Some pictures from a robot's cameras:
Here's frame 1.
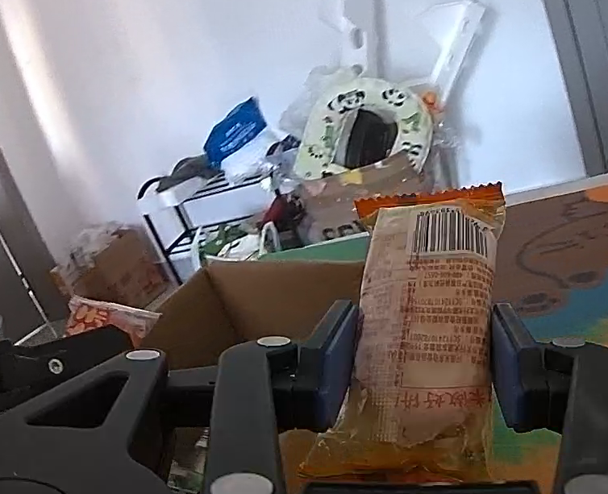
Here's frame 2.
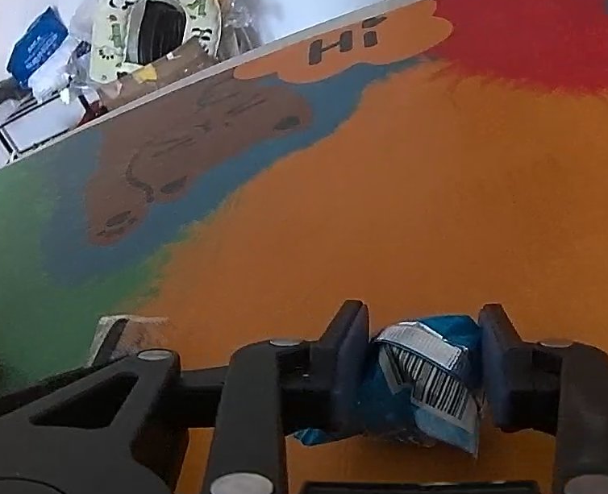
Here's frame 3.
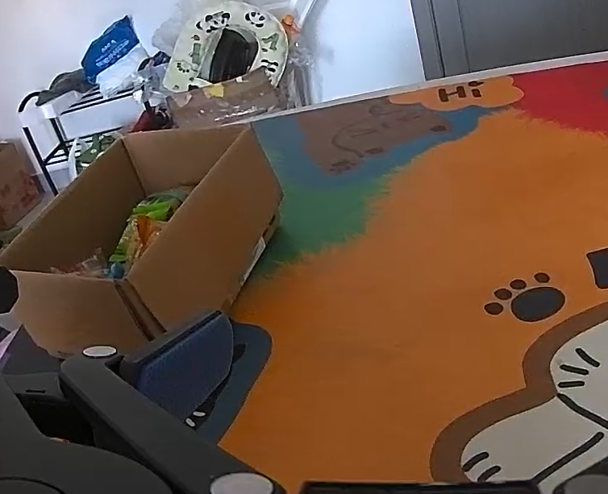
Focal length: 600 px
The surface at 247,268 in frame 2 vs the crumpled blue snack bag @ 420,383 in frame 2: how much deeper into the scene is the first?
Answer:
approx. 0.13 meters
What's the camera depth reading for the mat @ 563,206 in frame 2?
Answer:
approx. 0.20 meters
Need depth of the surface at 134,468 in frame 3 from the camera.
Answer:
approx. 0.06 meters
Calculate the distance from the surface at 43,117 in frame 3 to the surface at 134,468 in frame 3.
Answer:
approx. 2.51 meters
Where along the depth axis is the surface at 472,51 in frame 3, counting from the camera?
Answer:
approx. 2.09 meters
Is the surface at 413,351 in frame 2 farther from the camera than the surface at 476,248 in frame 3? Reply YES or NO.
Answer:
NO
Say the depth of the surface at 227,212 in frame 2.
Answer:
approx. 0.30 meters
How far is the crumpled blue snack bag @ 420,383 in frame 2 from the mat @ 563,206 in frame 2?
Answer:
approx. 0.11 meters
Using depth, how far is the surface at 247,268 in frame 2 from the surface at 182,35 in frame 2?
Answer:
approx. 1.55 meters
